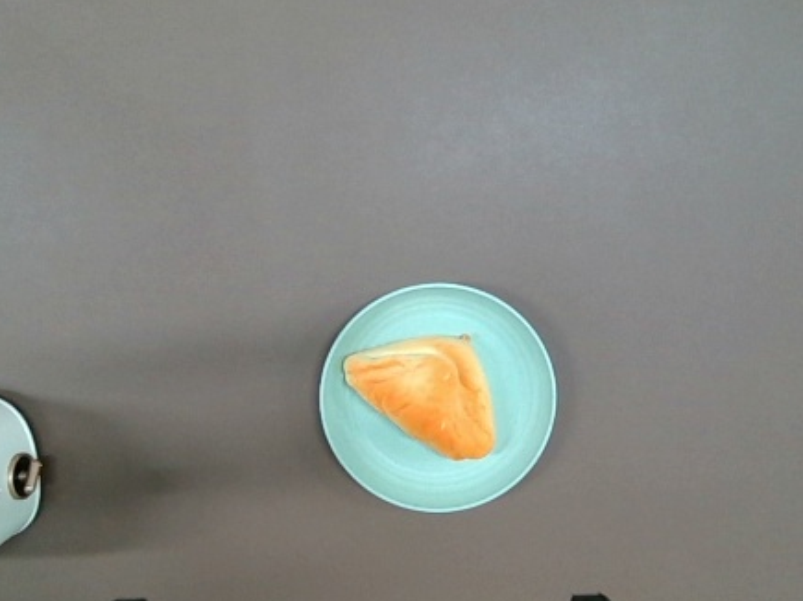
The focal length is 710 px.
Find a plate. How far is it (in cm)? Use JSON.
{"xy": [401, 471], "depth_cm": 62.6}
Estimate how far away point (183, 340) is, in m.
0.62
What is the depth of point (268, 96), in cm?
58.4
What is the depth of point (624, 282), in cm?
60.8
